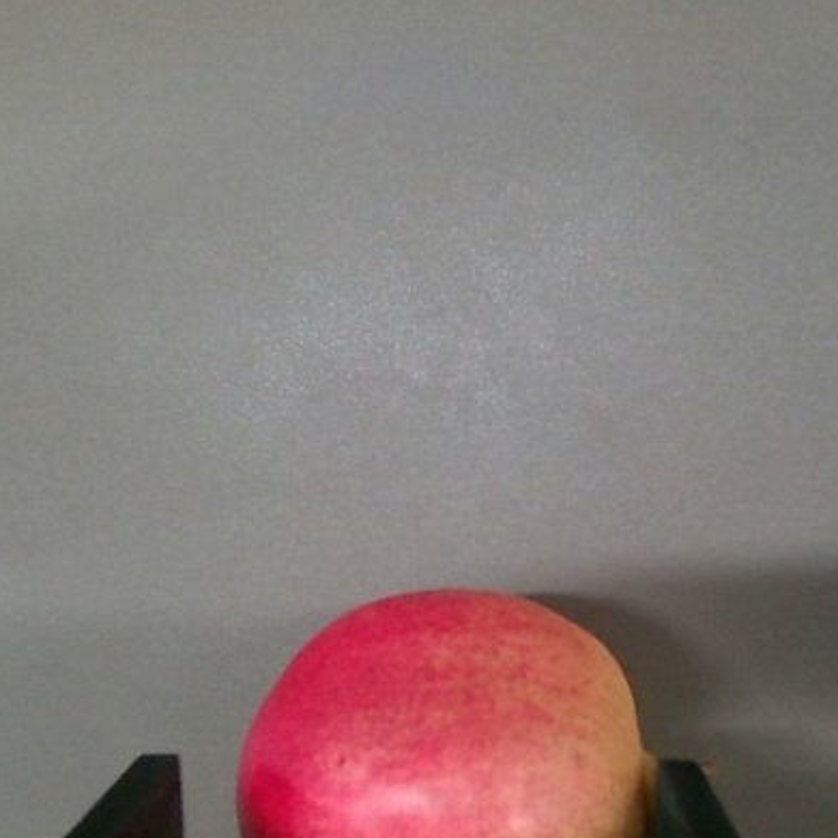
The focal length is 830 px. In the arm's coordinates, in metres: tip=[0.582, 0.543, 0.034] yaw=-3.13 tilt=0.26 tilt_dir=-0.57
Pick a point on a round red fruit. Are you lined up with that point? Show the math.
Round red fruit: pixel (443, 785)
Going straight down, the gripper lands at: (425, 780)
Gap right in the picture ≈ 0.013 m
Gap up in the picture ≈ 0.012 m
Picture right, in the arm's axes = (cos(yaw), sin(yaw)) = (cos(-3.13), sin(-3.13)) = (-1.000, -0.012)
Picture up, in the arm's axes = (-sin(yaw), cos(yaw)) = (0.012, -1.000)
Move = gap right * picture right + gap up * picture up = 0.013 * (-1.000, -0.012) + 0.012 * (0.012, -1.000) = (-0.013, -0.012) m
Goal = tip + move = (0.582, 0.543) + (-0.013, -0.012) = (0.569, 0.531) m
Length of the move = sqrt((-0.013)^2 + (-0.012)^2) = 0.018 m
Lined up (within 0.02 m)? 0.018 < 0.02, so yes
